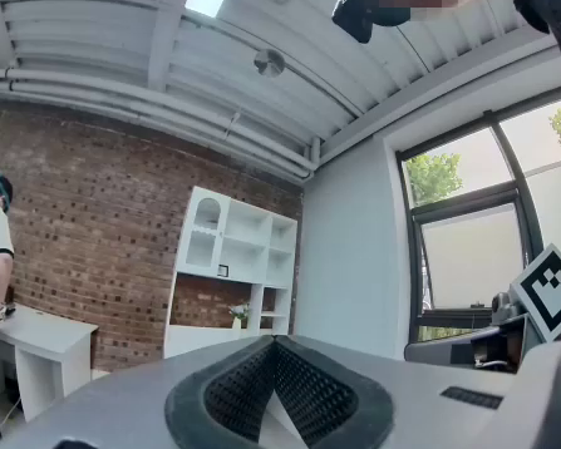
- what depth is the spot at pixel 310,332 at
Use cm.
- About 173.7 cm
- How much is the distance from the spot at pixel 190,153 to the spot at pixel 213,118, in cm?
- About 46.9 cm
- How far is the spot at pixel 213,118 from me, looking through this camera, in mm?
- About 1464 mm
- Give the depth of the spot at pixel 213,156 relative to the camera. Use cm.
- About 187.5 cm
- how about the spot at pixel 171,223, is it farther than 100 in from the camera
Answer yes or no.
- No
